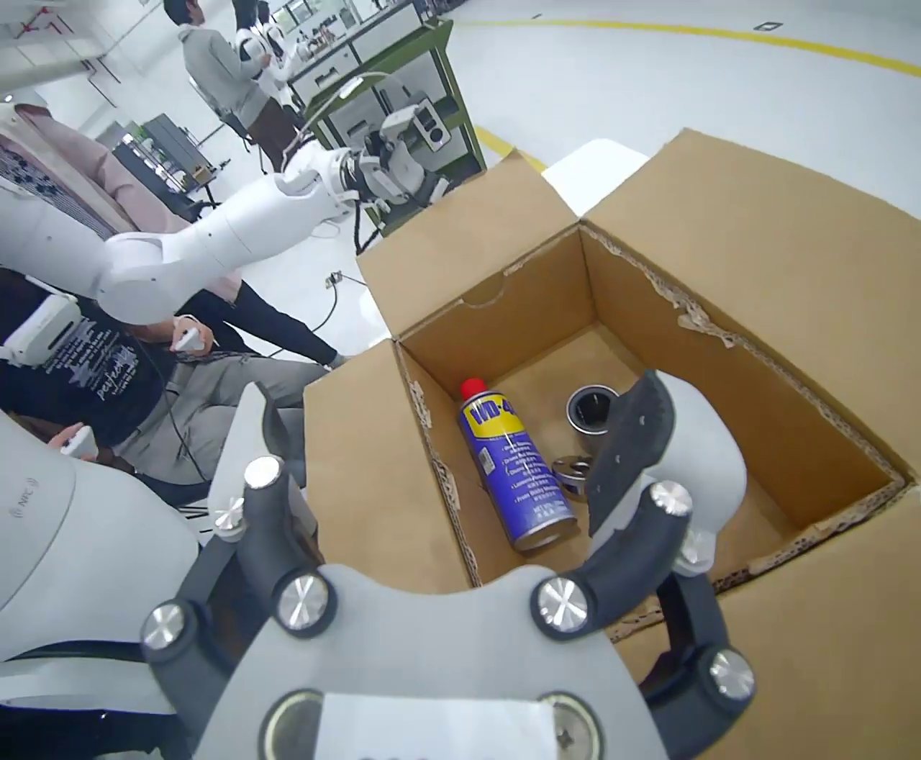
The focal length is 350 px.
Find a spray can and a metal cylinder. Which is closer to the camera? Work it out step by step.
Spray can: at (535, 513), depth ≈ 30.2 cm
Metal cylinder: at (590, 404), depth ≈ 33.5 cm
Compare the depths: 30.2 < 33.5
Closer: spray can
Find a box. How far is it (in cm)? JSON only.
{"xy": [734, 270], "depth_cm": 22.8}
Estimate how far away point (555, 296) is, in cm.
39.8
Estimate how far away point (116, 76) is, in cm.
399.2
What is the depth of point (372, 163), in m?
0.39
